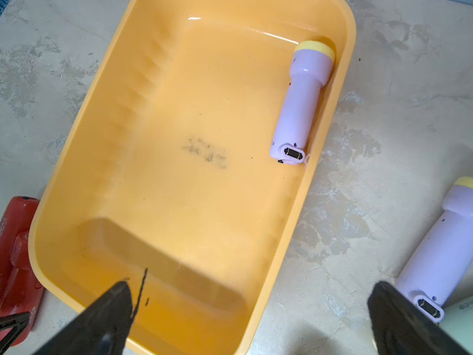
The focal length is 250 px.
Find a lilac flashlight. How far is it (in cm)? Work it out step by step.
Pixel: (304, 94)
Edges: (288, 163), (318, 41)
Span in the image = √((318 − 288)² + (163 − 41)²) = 126 px
True span ≈ 12.6 cm
Distance from the camera = focal length × true span / span in the image = 250 × 12.6 / 126 = 25.0 cm
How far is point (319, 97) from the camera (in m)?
0.277
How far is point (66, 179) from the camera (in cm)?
27.3
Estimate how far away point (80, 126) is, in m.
0.272
